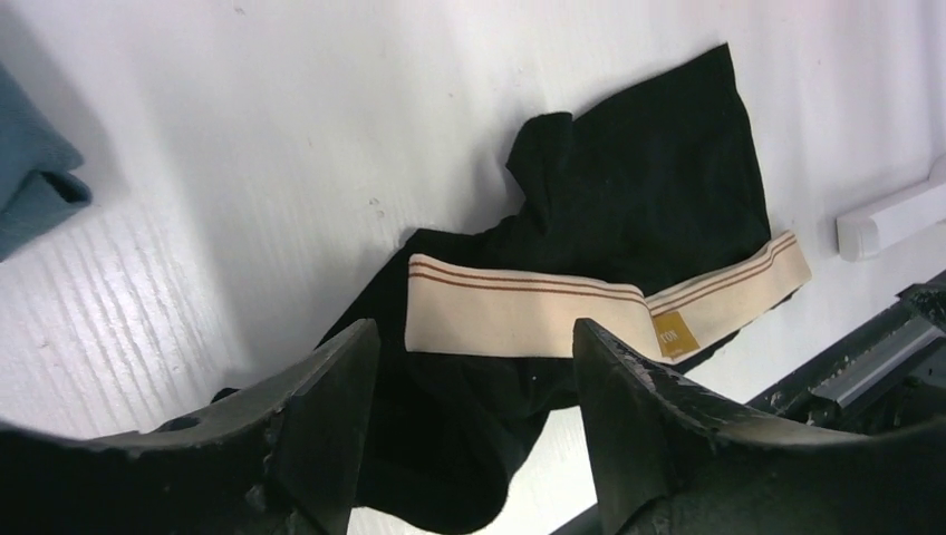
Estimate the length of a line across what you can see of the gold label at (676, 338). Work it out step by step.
True size ≈ 2.3 cm
Edge pixels: (668, 312), (681, 353)
Size in the image = sqrt((681 - 668)^2 + (353 - 312)^2) = 43 px
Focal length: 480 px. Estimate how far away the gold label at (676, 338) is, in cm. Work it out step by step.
Distance from the camera = focal length * true size / size in the image = 480 * 2.3 / 43 = 25.7 cm
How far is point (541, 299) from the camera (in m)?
0.192
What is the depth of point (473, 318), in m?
0.181
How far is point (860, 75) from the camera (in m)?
0.349
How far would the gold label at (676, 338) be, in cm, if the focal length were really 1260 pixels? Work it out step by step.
Distance from the camera = focal length * true size / size in the image = 1260 * 2.3 / 43 = 67.4 cm
